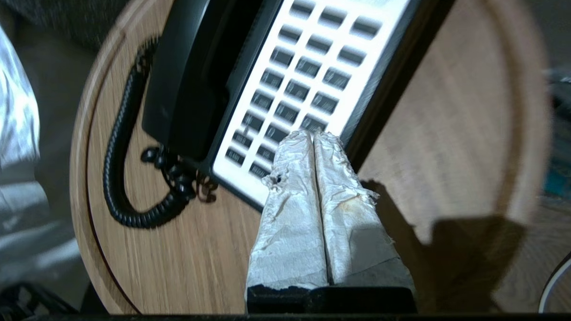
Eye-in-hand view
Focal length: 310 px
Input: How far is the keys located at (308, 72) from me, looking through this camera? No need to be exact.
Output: Somewhere near 18cm.
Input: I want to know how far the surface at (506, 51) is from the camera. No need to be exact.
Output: I'd say 18cm.
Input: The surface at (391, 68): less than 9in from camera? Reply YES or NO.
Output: YES.
